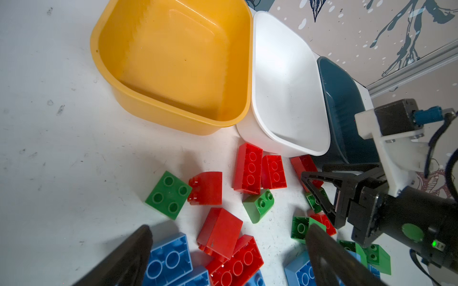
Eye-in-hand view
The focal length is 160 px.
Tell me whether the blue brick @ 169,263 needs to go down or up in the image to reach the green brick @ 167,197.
Up.
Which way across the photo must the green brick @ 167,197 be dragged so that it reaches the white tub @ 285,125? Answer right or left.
Right.
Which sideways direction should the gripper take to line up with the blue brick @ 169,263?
Left.
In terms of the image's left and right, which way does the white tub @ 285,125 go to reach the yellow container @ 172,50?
Left.
